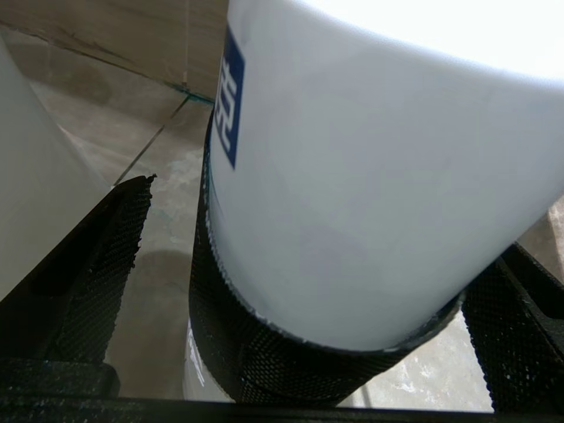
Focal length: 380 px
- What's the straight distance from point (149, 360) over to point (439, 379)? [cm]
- 19.9 cm.
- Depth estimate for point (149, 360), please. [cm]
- 23.3 cm.
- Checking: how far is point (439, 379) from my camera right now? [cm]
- 27.2 cm.
